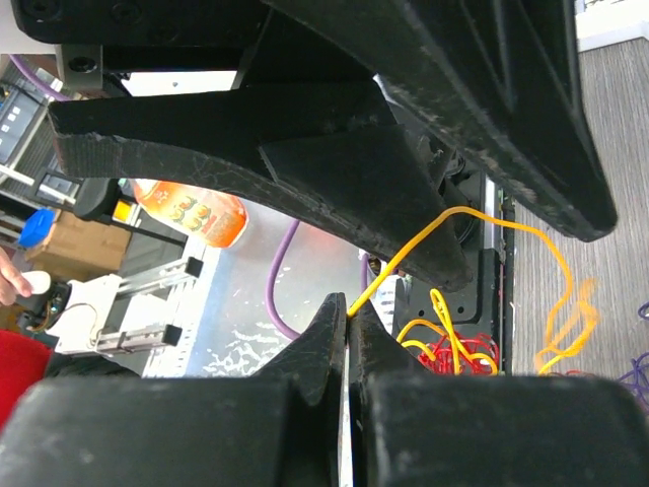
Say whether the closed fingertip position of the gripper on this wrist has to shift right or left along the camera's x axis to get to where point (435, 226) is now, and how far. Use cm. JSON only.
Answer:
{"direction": "right", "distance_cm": 2.6}

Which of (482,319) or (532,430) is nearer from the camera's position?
(532,430)

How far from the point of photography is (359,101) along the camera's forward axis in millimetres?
140

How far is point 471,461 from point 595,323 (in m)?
0.336

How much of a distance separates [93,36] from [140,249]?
3.161 m

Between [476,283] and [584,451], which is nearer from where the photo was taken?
[584,451]

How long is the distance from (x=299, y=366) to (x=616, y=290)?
0.311 metres

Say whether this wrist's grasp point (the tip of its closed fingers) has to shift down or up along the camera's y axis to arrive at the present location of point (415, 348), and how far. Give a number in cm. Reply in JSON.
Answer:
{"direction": "down", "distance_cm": 7.7}

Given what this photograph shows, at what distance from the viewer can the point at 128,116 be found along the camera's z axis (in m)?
0.109

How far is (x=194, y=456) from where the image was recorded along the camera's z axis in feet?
0.103

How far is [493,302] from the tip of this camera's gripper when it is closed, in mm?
259

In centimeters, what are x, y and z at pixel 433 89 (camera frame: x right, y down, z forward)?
(1.9, -2.7, 7.7)

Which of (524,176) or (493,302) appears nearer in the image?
(524,176)

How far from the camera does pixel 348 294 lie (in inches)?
19.14

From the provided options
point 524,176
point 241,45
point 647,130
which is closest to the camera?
point 524,176

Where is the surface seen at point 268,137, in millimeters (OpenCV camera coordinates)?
(-15, -29, 120)

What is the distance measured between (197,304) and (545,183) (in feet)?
2.241

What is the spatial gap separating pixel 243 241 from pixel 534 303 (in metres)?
0.465

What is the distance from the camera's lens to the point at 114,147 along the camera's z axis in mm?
109

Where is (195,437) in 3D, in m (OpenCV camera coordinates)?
(-0.009, 0.014, 0.032)

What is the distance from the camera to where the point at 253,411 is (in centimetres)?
3.3

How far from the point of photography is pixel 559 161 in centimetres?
8.3

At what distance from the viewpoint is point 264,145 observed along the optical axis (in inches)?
4.64

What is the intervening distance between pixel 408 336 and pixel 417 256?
300 mm

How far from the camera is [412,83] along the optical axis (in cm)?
7.7

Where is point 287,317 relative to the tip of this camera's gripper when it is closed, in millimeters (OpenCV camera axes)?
(-52, 70, 393)

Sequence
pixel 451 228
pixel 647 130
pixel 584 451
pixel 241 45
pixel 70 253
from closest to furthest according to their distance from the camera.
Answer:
pixel 584 451, pixel 241 45, pixel 451 228, pixel 647 130, pixel 70 253
